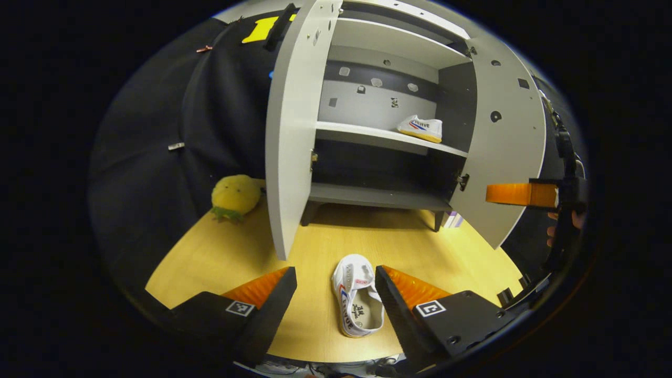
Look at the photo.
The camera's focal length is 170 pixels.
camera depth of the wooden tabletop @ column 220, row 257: 32.7cm
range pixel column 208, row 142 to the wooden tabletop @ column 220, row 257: 70.3cm
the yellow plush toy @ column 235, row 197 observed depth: 47.6cm
